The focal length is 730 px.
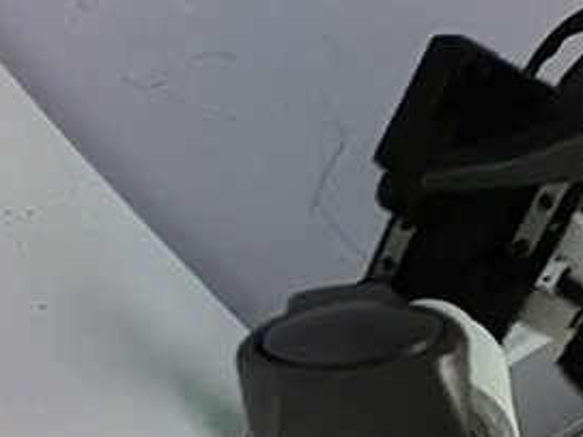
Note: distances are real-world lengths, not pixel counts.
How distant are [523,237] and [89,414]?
414 mm

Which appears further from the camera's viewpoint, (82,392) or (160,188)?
(160,188)

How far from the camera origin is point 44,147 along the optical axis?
0.735 metres

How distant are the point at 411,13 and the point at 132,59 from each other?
0.297m

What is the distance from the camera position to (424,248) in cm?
27.7

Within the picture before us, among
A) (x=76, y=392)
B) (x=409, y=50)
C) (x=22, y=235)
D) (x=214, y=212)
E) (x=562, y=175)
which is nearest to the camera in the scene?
(x=562, y=175)

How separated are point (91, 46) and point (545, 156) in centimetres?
64.6

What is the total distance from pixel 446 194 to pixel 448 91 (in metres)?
0.054

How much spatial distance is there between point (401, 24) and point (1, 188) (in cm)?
40.8

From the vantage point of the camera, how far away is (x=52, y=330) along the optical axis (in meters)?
0.584

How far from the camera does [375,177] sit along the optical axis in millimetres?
740

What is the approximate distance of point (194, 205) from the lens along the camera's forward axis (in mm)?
787

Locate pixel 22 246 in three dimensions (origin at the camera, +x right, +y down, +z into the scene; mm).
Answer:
(-238, 25, 620)

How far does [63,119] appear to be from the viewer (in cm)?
78.7

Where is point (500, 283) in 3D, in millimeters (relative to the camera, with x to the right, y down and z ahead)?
(74, 23, 253)

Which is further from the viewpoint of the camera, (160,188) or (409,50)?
(160,188)

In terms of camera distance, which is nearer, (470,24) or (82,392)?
(82,392)

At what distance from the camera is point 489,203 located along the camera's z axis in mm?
261

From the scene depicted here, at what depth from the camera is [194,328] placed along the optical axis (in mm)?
729

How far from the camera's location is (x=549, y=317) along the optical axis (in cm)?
26.1

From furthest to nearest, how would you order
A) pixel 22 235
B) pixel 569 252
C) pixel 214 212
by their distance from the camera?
pixel 214 212, pixel 22 235, pixel 569 252

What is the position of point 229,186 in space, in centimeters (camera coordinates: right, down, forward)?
(-6.6, -3.4, 77.4)

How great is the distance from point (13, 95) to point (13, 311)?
283mm
